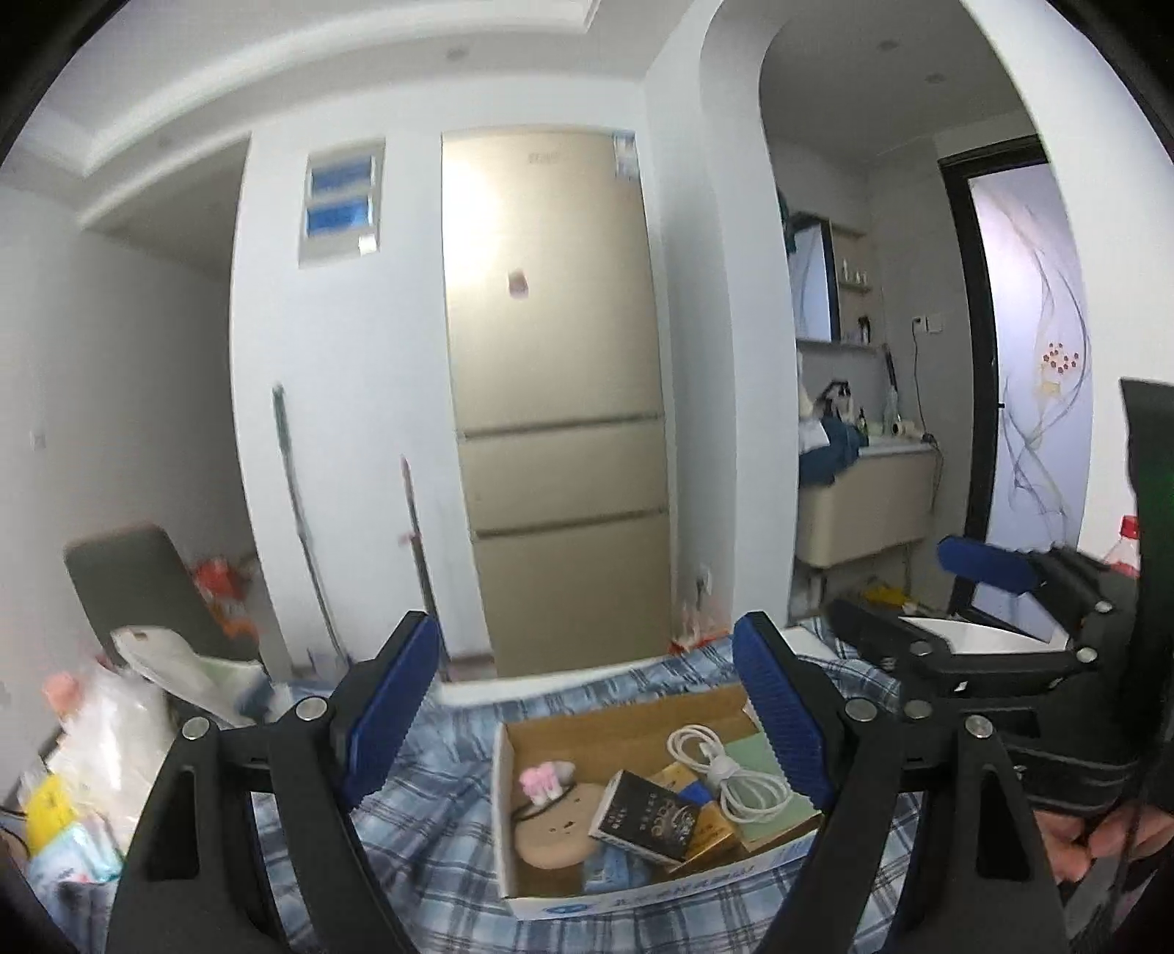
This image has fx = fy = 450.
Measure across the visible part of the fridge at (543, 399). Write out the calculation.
Physical span ≈ 50.7 cm
Opposite edges: (455, 407), (661, 390)
Span in the image = √((661 - 455)² + (407 - 390)²) = 207 px
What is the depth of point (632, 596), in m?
1.209
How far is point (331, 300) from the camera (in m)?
1.305
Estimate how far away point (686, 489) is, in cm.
166.1
